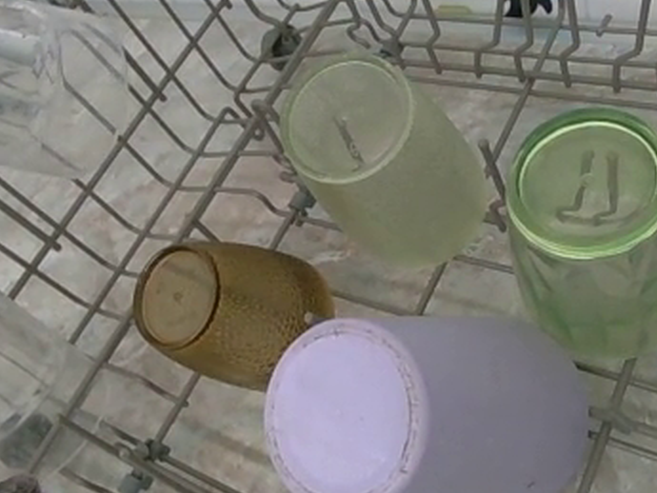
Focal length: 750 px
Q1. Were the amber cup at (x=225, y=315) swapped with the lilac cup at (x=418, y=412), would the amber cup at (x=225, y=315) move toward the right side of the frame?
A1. Yes

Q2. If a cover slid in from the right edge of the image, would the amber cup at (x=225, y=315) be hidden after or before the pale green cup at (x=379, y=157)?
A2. After

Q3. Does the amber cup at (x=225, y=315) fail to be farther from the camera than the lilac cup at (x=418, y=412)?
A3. No

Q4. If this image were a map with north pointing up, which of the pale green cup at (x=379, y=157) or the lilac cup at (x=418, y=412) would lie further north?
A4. The pale green cup

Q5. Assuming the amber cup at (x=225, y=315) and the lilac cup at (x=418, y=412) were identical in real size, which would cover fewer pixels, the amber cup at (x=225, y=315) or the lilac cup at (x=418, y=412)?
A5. The amber cup

